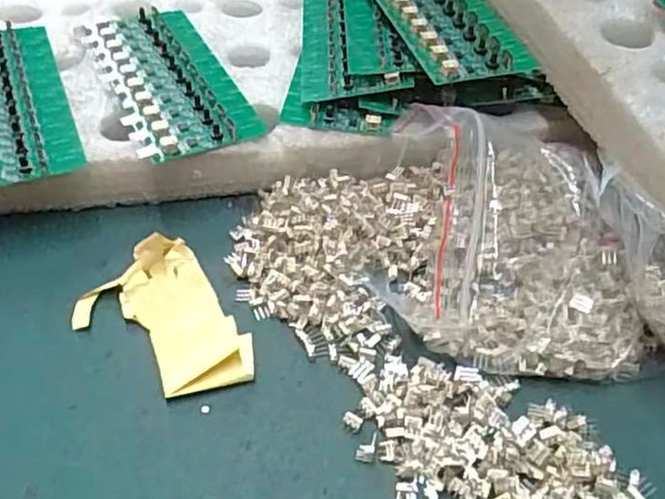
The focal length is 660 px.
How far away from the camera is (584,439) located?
27.1 centimetres

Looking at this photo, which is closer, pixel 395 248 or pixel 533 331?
pixel 533 331

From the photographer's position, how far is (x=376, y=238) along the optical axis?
338 mm

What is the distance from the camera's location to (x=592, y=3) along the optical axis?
0.345 meters

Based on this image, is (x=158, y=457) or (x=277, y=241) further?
(x=277, y=241)

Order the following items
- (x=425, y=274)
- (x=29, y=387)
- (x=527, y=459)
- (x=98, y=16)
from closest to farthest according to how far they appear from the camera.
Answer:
(x=527, y=459)
(x=29, y=387)
(x=425, y=274)
(x=98, y=16)

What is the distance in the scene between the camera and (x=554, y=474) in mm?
263

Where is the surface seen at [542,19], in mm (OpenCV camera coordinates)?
(112, -123, 341)

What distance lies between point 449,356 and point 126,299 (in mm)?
152

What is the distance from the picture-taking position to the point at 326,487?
0.265m

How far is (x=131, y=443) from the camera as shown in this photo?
27.6 centimetres

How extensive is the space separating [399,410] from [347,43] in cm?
21.9

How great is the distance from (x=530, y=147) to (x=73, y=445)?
269mm

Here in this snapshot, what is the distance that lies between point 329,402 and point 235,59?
0.228 meters

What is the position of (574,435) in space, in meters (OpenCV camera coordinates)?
(0.101, 0.077, 0.272)

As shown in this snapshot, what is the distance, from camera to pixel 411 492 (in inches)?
10.19

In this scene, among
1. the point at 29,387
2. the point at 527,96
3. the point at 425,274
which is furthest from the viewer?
the point at 527,96

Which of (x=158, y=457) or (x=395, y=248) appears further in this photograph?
(x=395, y=248)

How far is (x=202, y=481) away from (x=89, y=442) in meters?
0.050

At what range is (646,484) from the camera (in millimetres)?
261

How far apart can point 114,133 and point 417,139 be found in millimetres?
160

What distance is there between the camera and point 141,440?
277mm

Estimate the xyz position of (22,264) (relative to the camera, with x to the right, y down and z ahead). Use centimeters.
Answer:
(-15.2, 0.7, 33.6)
